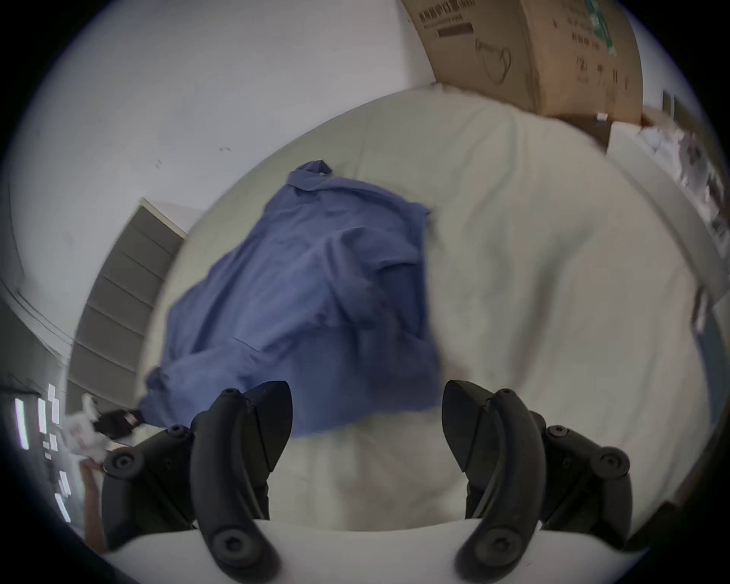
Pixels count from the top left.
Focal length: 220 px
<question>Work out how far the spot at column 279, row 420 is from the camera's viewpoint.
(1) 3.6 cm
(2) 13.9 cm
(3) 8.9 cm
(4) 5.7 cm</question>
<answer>3</answer>
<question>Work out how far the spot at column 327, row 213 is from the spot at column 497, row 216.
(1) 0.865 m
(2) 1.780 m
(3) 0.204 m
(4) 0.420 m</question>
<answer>3</answer>
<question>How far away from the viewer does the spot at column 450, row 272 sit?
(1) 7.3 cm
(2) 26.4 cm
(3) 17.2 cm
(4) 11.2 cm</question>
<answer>3</answer>
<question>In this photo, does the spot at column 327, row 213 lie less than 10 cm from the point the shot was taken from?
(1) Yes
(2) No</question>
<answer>2</answer>
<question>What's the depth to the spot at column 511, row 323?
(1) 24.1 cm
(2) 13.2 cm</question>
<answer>2</answer>
